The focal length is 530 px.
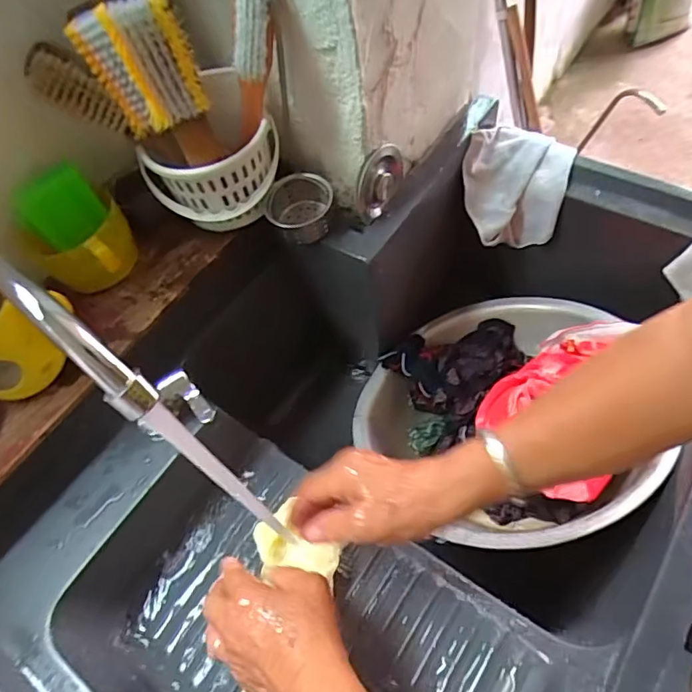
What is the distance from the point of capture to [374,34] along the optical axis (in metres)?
0.449

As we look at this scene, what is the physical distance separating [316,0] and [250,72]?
8.1 centimetres

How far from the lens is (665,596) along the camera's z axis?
412mm

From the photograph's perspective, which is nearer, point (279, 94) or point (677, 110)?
point (279, 94)

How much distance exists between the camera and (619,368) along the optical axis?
342 millimetres

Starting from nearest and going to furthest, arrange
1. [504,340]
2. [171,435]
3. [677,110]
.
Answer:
1. [171,435]
2. [504,340]
3. [677,110]

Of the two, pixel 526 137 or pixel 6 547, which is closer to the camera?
pixel 6 547

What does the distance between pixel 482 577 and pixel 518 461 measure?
8.01 inches

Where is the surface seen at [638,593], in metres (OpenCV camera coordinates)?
(0.256, 0.217, 0.462)

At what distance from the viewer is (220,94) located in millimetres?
489

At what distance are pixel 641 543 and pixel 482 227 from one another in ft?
1.279

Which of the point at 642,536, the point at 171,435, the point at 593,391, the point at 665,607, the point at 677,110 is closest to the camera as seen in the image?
the point at 171,435

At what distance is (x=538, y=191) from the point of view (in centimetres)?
65.0

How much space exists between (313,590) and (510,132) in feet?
1.875

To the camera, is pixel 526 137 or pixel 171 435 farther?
pixel 526 137

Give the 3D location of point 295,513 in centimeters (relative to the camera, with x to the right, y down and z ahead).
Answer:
(-4.0, 13.2, 41.7)

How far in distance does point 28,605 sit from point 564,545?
0.479m

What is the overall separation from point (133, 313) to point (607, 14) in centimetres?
199.0

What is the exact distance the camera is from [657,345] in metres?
0.332

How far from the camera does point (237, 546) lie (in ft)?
1.802

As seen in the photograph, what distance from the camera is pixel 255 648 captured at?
1.176 feet

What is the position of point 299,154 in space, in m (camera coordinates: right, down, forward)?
(-0.051, -0.211, 0.580)

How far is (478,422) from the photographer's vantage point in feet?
2.115
